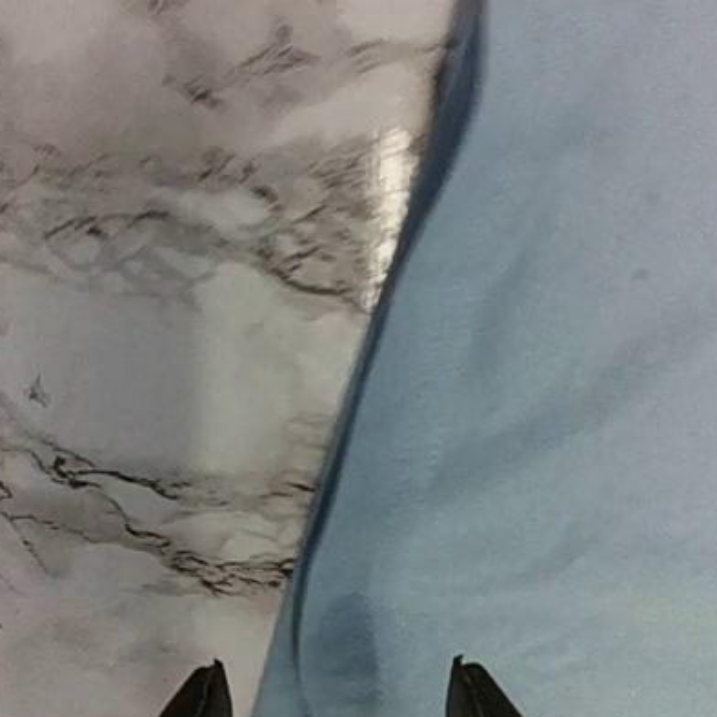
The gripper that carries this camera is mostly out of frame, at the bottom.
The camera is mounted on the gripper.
- the blue cloth at (616, 474) fingertip range: 9.9cm
